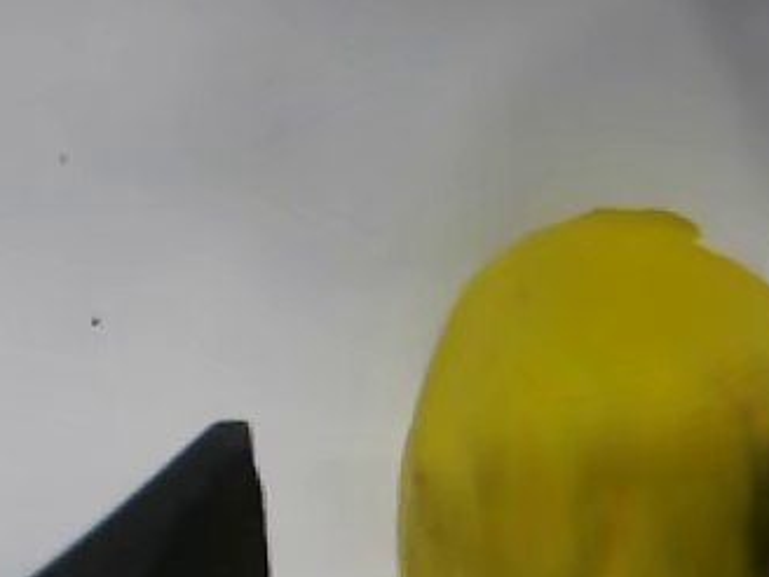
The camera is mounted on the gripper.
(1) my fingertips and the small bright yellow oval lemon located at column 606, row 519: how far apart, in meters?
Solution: Around 0.011 m.
